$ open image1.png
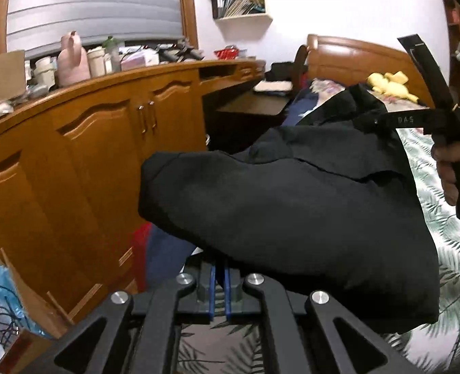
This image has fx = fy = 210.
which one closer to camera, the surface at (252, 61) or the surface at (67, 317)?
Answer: The surface at (67, 317)
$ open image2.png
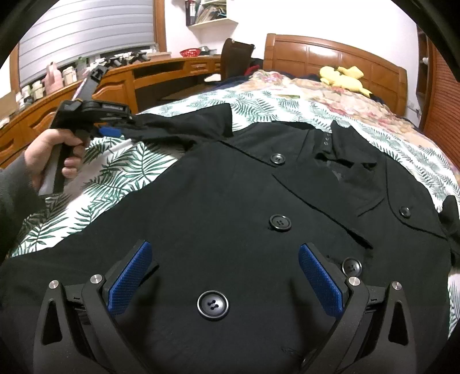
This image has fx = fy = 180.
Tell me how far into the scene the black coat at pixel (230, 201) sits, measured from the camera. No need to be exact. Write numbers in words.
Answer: Nineteen centimetres
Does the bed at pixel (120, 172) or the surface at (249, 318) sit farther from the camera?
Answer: The bed at pixel (120, 172)
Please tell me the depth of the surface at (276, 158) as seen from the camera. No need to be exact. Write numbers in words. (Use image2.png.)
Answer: Twenty-five centimetres
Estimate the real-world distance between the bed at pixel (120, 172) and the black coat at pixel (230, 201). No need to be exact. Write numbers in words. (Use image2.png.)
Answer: Twenty centimetres
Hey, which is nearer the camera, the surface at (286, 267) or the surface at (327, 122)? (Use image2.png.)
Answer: The surface at (286, 267)
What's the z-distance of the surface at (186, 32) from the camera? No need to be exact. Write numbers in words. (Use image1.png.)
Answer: One hundred thirty-one centimetres
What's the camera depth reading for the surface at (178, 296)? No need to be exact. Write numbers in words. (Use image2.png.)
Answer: Eleven centimetres
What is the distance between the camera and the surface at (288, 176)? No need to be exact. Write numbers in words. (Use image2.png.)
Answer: Twenty-two centimetres
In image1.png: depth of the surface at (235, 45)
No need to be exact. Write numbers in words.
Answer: One hundred seventy-nine centimetres
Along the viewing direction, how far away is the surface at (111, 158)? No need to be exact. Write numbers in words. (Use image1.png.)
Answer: Fifty-six centimetres
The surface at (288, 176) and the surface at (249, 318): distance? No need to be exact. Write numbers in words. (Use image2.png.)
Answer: Eighteen centimetres
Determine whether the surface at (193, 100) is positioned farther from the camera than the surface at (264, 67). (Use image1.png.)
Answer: No
